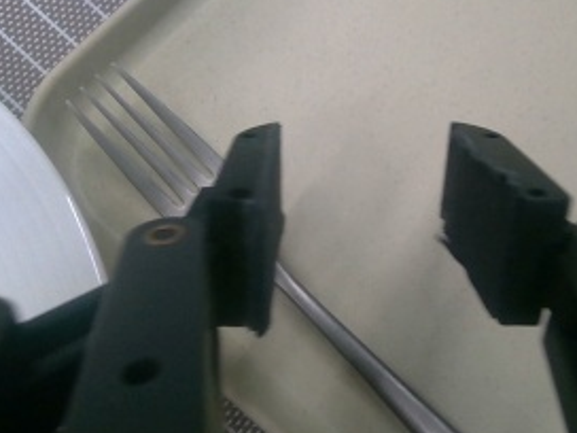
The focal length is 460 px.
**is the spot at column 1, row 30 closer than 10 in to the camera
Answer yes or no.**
yes

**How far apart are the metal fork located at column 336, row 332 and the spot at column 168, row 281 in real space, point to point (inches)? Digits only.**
2.8

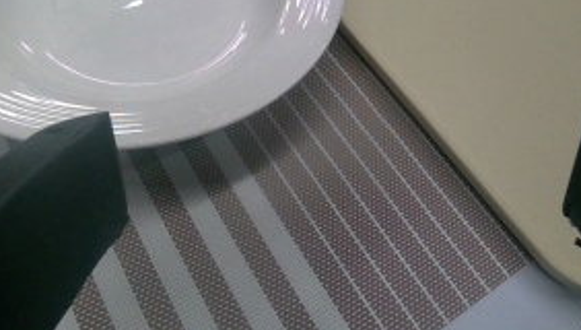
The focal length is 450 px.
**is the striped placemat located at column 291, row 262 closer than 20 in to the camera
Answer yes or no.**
yes

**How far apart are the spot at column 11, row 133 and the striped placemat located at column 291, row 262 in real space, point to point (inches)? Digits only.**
4.8

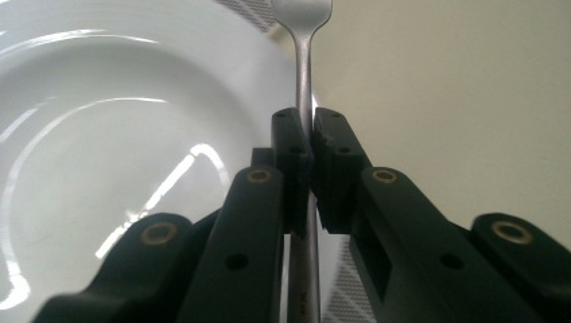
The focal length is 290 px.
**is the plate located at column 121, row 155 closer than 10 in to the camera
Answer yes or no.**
yes

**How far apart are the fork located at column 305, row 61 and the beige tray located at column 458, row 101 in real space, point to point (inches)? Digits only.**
4.7

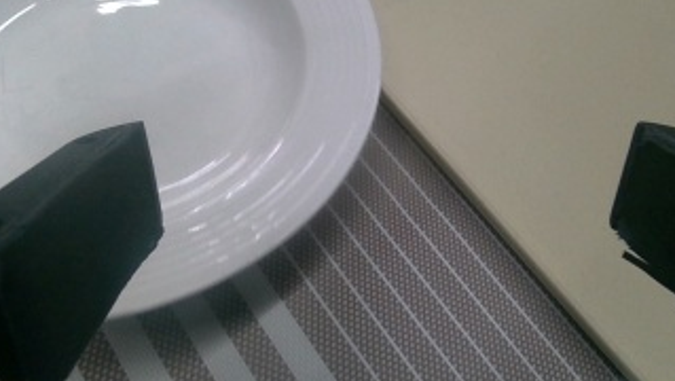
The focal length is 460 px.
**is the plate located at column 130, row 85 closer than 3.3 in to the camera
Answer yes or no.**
no

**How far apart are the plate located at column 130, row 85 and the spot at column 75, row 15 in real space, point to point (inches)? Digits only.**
1.8

